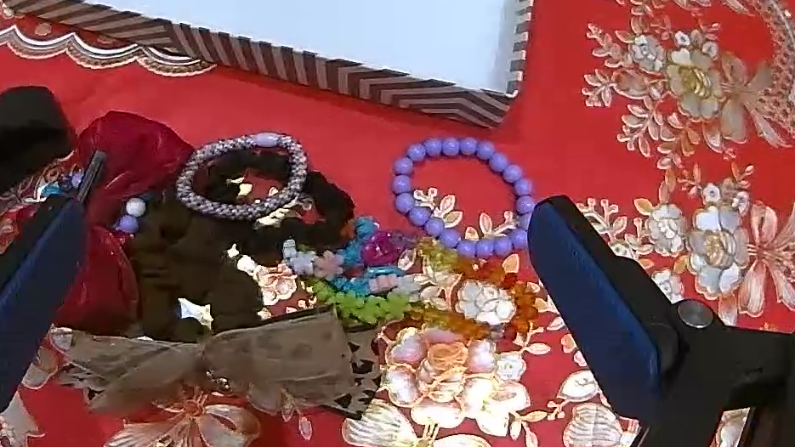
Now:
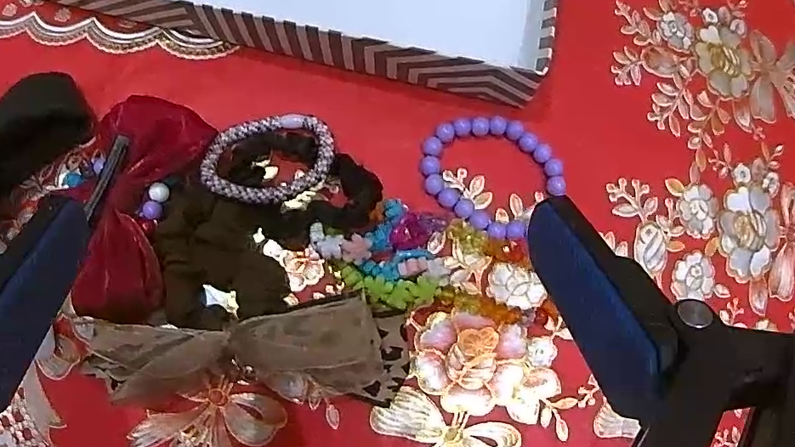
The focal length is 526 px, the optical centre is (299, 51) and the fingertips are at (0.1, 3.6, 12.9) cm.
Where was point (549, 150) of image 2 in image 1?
[519, 170]
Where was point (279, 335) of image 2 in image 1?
[253, 347]
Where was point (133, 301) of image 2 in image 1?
[111, 312]
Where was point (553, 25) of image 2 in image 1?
[525, 49]
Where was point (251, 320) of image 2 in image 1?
[225, 333]
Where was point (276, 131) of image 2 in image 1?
[251, 149]
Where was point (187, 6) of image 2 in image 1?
[165, 24]
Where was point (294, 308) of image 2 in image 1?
[267, 321]
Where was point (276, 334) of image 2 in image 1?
[250, 347]
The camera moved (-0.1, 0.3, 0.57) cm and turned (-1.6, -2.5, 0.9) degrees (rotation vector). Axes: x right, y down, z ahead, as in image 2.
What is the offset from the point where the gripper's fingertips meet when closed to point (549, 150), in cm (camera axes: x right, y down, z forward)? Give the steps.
Same point in image 1: (519, 170)
Lens distortion: too large to triangulate
Depth: about 23.0 cm
Right of the camera: about 12.1 cm
Down from the camera: about 4.8 cm
From the fingertips = (right, down, depth) - fingertips = (12.1, 4.8, 23.0) - (0.1, 3.6, 12.9) = (12.0, 1.2, 10.1) cm
Between the fingers? no
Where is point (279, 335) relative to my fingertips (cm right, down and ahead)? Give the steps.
Same point in image 1: (253, 347)
Lens distortion: too large to triangulate
Depth: about 18.4 cm
Right of the camera: about -0.8 cm
Down from the camera: about 11.1 cm
From the fingertips = (right, down, depth) - fingertips = (-0.8, 11.1, 18.4) - (0.1, 3.6, 12.9) = (-0.9, 7.5, 5.5) cm
Between the fingers? no
